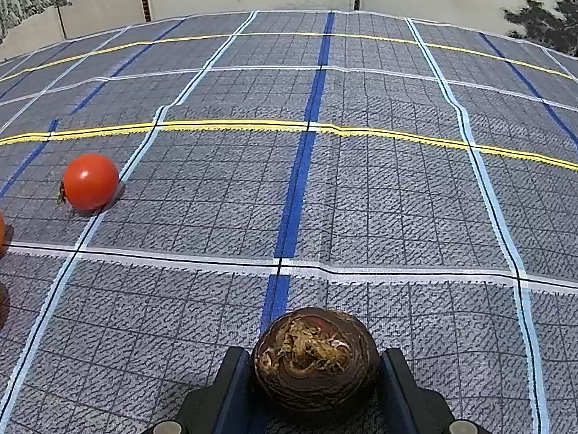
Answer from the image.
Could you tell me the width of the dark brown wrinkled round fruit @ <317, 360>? To fit around the dark brown wrinkled round fruit @ <317, 360>, the fingers should spread 36 mm.
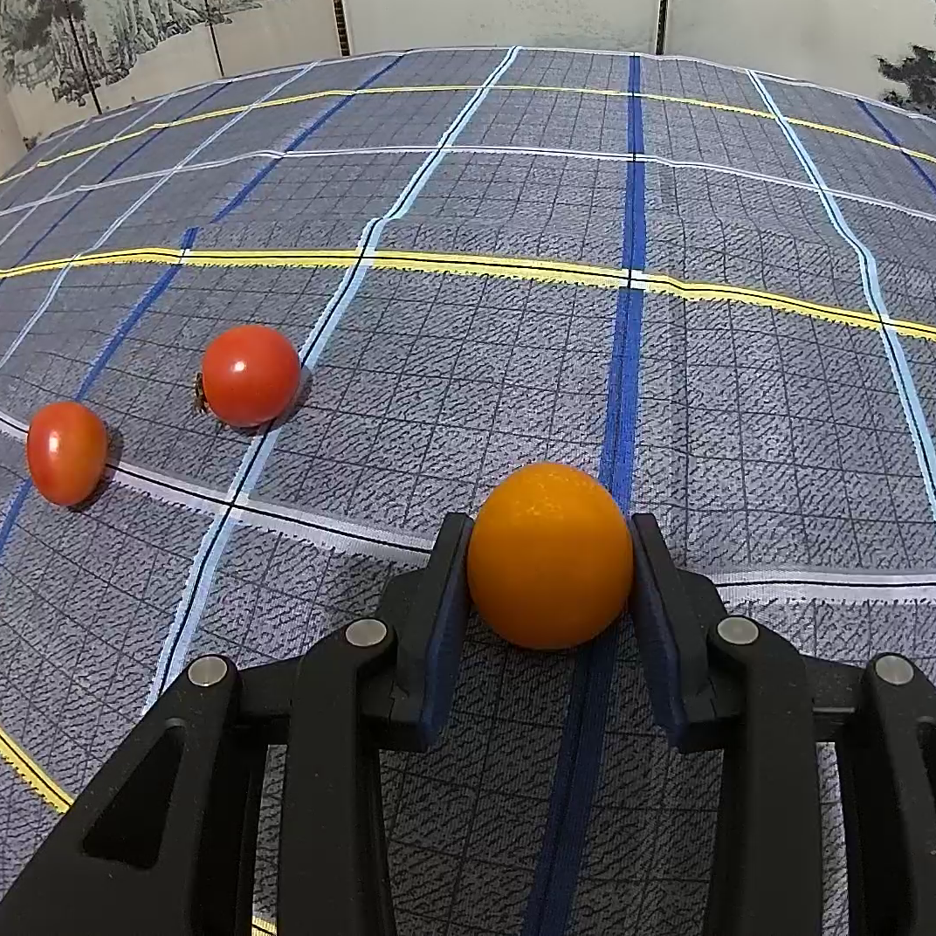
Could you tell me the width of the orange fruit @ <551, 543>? To fit around the orange fruit @ <551, 543>, the fingers should spread 31 mm.
